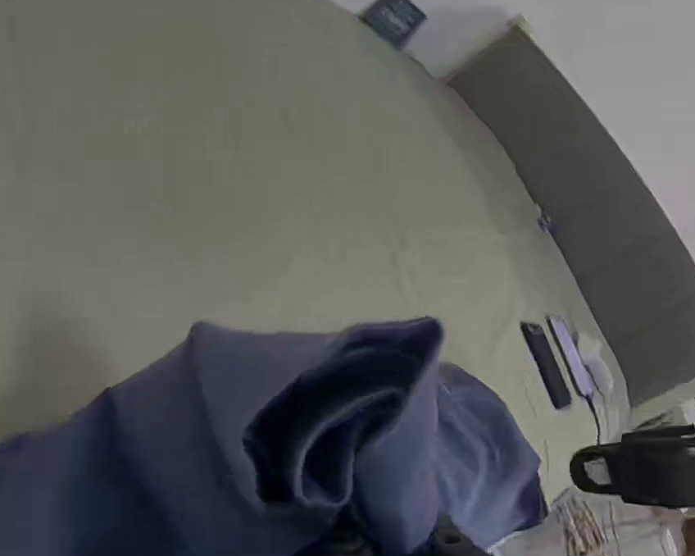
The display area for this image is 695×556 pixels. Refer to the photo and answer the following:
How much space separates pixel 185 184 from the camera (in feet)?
1.103

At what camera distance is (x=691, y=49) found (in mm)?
1599

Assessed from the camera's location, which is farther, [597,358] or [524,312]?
[597,358]

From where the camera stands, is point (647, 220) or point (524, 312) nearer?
point (524, 312)

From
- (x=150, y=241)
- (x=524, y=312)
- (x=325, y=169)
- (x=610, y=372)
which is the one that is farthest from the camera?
(x=610, y=372)

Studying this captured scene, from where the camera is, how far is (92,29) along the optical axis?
1.130 feet

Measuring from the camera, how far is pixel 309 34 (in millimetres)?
747

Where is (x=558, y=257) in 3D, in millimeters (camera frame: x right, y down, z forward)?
(495, -54, 1023)

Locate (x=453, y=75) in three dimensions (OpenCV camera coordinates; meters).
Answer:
(0.325, -0.658, 1.385)

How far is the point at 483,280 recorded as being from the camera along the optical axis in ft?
2.199

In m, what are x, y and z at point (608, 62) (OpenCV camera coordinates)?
(1.049, -0.925, 1.605)

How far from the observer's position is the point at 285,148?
0.471m

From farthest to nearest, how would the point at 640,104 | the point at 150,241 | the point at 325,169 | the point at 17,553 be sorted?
1. the point at 640,104
2. the point at 325,169
3. the point at 150,241
4. the point at 17,553

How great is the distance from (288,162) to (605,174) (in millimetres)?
917

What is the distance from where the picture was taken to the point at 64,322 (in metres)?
0.216

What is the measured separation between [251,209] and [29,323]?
0.683 feet

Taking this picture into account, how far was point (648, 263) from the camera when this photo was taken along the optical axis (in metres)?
0.928

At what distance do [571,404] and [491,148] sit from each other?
704mm

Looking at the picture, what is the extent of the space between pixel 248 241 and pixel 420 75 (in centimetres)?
101.8

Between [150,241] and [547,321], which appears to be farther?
[547,321]

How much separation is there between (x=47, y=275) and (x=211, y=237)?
12.7 cm

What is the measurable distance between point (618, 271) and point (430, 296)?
0.700m

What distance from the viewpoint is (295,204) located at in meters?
0.427
